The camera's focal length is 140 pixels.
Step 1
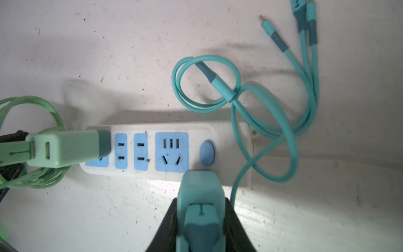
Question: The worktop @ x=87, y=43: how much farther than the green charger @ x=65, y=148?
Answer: 8.7 cm

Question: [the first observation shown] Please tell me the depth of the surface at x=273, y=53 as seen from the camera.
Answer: 13.4 cm

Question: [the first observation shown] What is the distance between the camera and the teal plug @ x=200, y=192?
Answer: 7.5 cm

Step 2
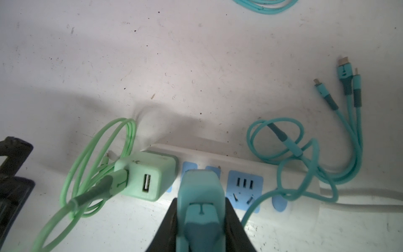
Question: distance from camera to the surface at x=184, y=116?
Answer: 18.1 cm

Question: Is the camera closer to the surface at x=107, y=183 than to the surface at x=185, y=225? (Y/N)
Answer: N

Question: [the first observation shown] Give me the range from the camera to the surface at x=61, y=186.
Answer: 20.8 cm

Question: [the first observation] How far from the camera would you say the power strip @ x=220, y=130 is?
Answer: 12.2 cm

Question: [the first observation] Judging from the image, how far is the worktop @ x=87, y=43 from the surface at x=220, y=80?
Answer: 20.6 cm

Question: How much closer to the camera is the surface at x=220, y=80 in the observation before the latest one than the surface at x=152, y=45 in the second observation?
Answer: 6.9 cm

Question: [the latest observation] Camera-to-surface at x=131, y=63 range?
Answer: 19.3 cm

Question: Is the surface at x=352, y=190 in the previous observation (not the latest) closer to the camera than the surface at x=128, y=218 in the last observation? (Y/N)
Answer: Y

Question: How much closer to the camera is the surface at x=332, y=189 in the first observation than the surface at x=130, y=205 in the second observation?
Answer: 6.3 cm

